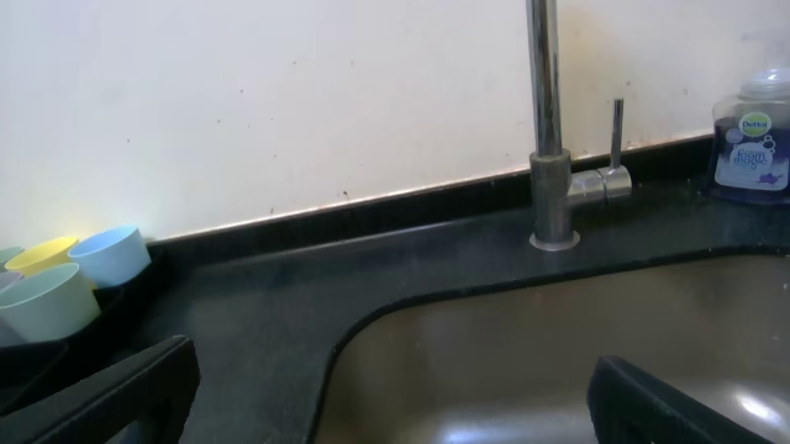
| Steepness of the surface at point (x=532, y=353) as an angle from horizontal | 83 degrees |
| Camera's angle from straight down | 63 degrees |
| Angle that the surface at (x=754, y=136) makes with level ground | 84 degrees |
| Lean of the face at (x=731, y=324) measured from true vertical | 25 degrees |
